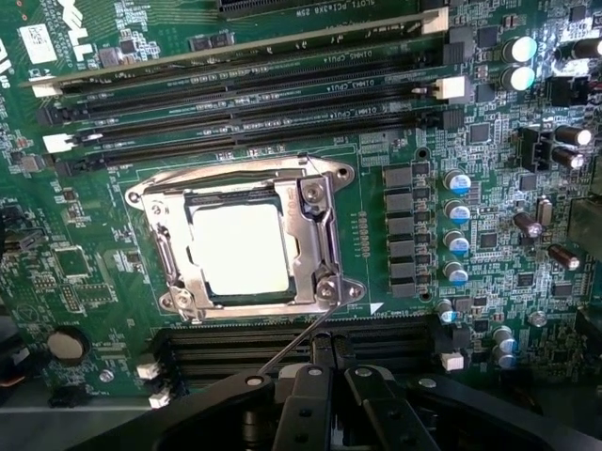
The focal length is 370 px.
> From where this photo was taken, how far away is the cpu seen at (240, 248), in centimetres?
Looking through the camera, the cpu seen at (240, 248) is about 16.5 centimetres away.
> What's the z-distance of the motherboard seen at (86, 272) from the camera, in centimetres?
Measured from the camera, the motherboard seen at (86, 272) is 19.0 centimetres away.
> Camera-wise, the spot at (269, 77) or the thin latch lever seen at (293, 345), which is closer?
Of the two, the spot at (269, 77) and the thin latch lever seen at (293, 345), the one nearest the camera is the spot at (269, 77).
